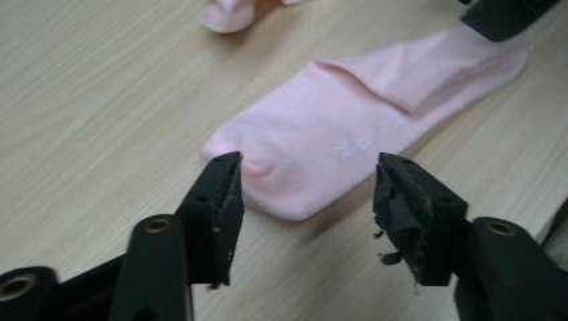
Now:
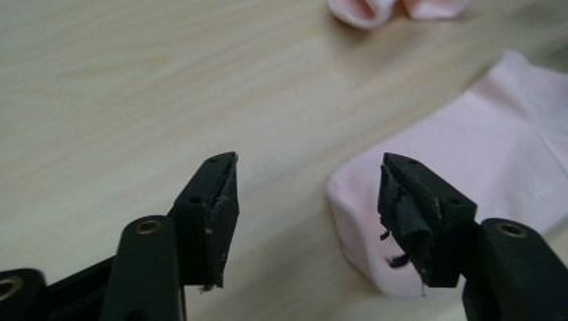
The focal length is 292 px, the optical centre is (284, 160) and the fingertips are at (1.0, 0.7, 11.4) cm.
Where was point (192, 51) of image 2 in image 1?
[92, 104]
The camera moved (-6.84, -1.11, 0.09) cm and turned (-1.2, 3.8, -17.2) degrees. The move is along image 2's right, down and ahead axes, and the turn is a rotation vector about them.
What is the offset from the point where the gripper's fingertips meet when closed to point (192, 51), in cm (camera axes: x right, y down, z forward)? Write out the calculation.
In image 1: (92, 104)
Lens distortion: small
Without the rotation = (92, 104) rotated by (1.2, -3.8, 17.2) degrees = (90, 35)
Parallax in x = 90 - 192 = -102 px
Pixels from centre = 90 - 284 = -194 px
Depth = (focal length × move right - pixels from centre × move ahead) / parallax = (292 × (-6.84) - (-194) × 0.09) / (-102) = (-1997.28 - (-17.46)) / (-102) = -1979.82 / (-102) = 19.4 cm
Right of the camera = (x - centre x) × depth / focal length = (192 - 284) × 19.4 / 292 = -6.1 cm
Down from the camera = (y - centre y) × depth / focal length = (51 - 160) × 19.4 / 292 = -7.2 cm
From the fingertips = (right, down, depth) - fingertips = (-6.1, -7.2, 19.4) - (1.0, 0.7, 11.4) = (-7.1, -7.9, 8.0) cm
Between the fingers? no
